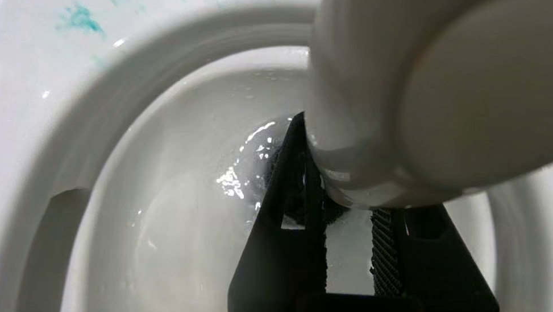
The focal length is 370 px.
Q1. What distance is point (273, 42) from the camera at (cm)?
A1. 23.9 centimeters

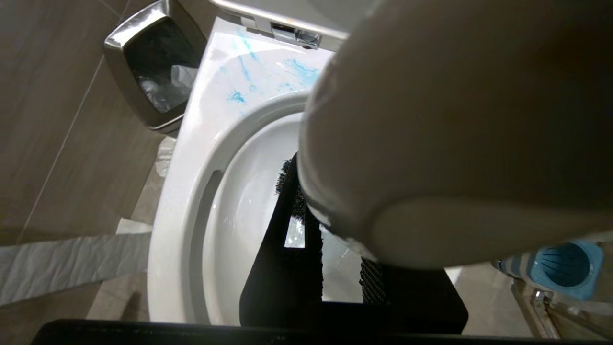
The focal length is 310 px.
Q2. What distance is point (133, 258) from the camera at (cm)?
A2. 73.9 centimeters

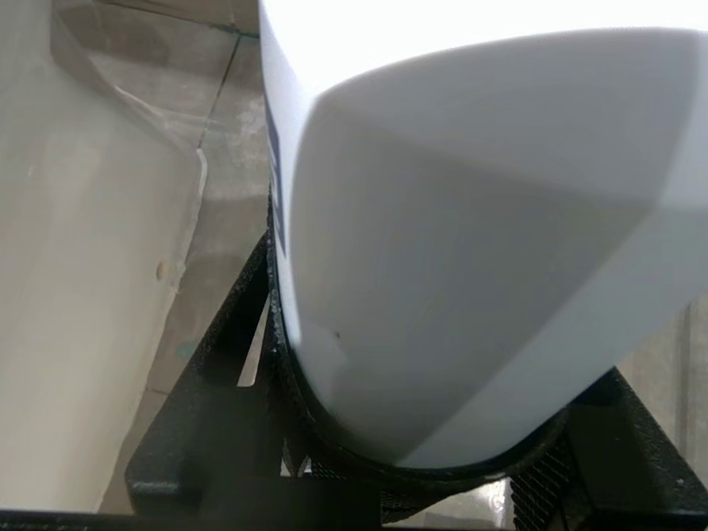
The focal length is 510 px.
Q3. What distance is point (132, 128) from the camera at (cm)?
A3. 35.9 centimeters

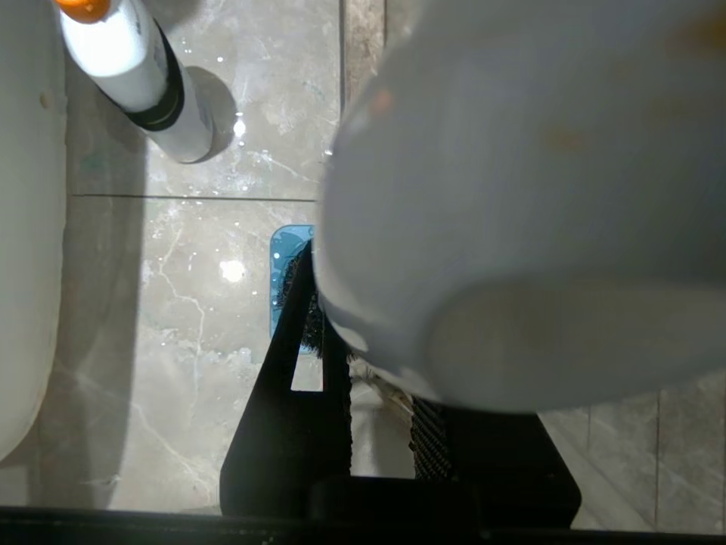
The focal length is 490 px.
Q4. What distance is point (636, 454) from the camera at (cm)?
A4. 59.0 centimeters

